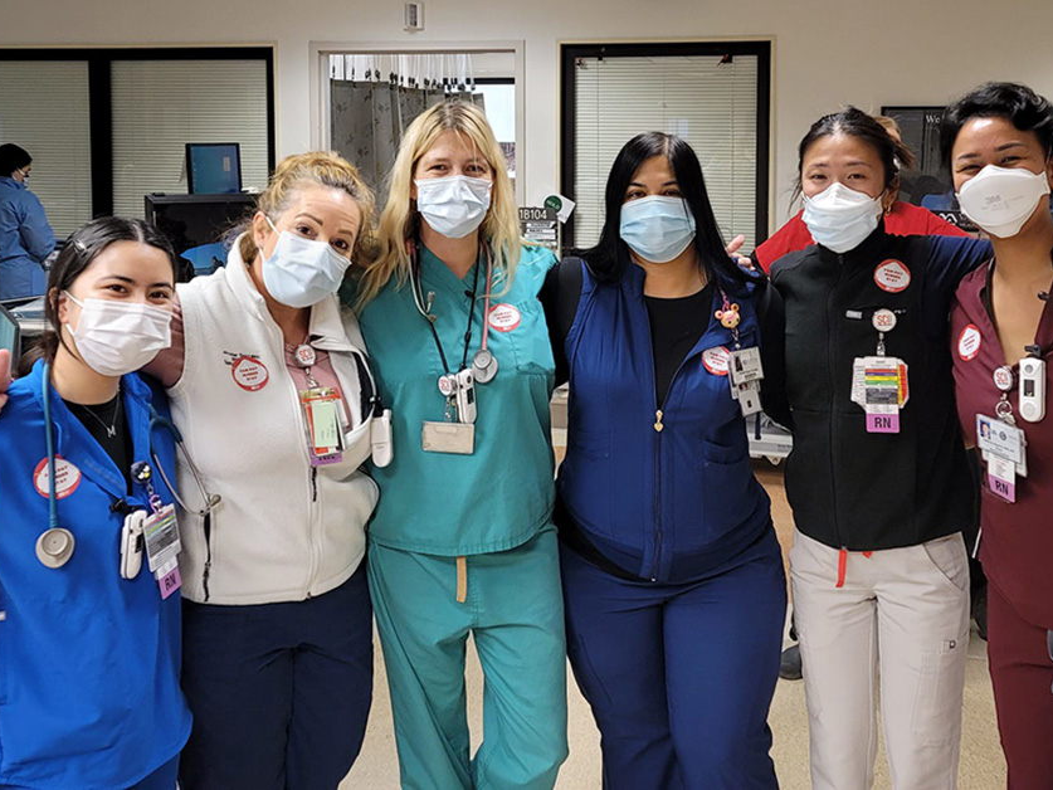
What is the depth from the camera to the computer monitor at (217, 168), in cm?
521.9
